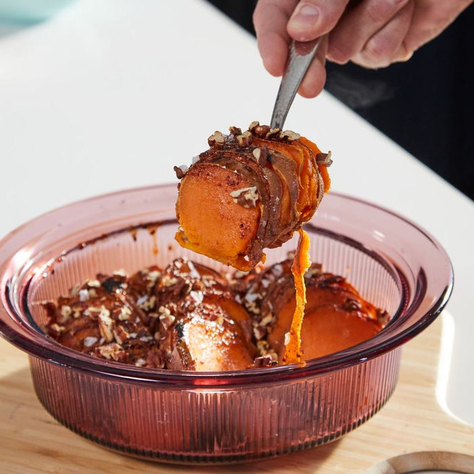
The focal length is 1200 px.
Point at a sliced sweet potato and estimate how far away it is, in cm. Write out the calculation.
Position in the image: (215, 214)
Endpoints: (196, 166), (235, 266)
Apparent size = √((235 − 196)² + (266 − 166)²) = 107 px
True size ≈ 4.8 cm
Distance from the camera = focal length × true size ÷ apparent size = 1200 × 4.8 ÷ 107 = 53.8 cm
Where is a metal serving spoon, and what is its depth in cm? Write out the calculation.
Position in the image: (292, 78)
Endpoints: (273, 128), (307, 41)
Apparent size = √((307 − 273)² + (128 − 41)²) = 93 px
True size ≈ 4.7 cm
Distance from the camera = focal length × true size ÷ apparent size = 1200 × 4.7 ÷ 93 = 60.6 cm
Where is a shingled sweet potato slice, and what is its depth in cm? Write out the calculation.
Position in the image: (247, 194)
Endpoints: (181, 244), (313, 144)
Apparent size = √((313 − 181)² + (244 − 144)²) = 166 px
True size ≈ 7.3 cm
Distance from the camera = focal length × true size ÷ apparent size = 1200 × 7.3 ÷ 166 = 52.8 cm
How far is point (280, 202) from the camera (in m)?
0.525
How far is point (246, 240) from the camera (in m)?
0.525
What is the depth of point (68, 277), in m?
0.652
